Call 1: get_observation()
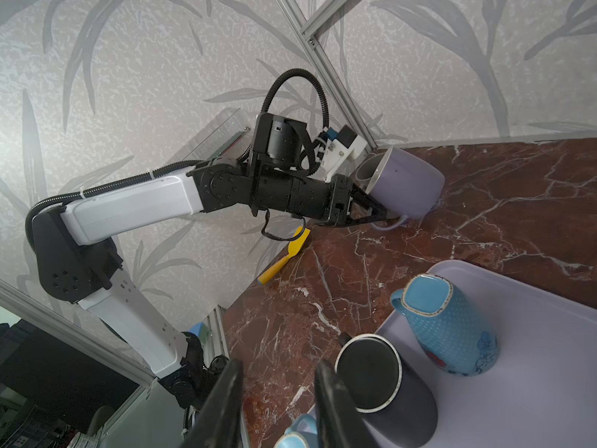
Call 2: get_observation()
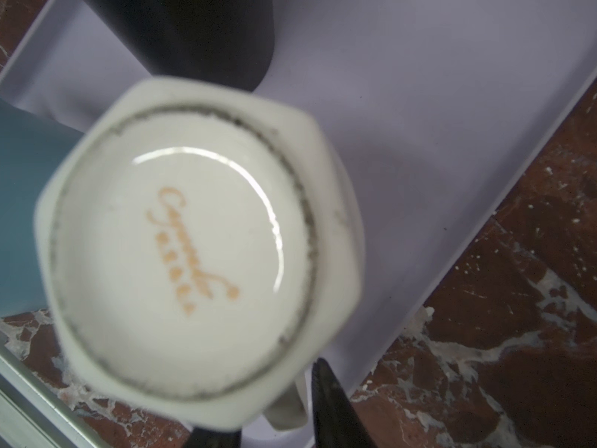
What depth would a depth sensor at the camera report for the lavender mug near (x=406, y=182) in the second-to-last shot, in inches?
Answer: 15.0
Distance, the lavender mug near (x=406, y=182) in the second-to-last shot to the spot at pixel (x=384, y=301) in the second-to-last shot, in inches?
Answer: 7.7
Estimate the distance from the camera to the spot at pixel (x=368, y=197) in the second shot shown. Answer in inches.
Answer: 6.1
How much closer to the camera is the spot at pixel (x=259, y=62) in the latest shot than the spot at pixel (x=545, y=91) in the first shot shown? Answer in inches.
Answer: 13.1
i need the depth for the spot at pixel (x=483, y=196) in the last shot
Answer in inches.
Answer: 6.0
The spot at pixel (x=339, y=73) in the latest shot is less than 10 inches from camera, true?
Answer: Yes
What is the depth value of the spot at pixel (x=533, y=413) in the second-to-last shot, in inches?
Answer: 10.6
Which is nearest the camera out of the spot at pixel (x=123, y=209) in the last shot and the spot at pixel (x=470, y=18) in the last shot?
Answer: spot at pixel (x=123, y=209) in the last shot
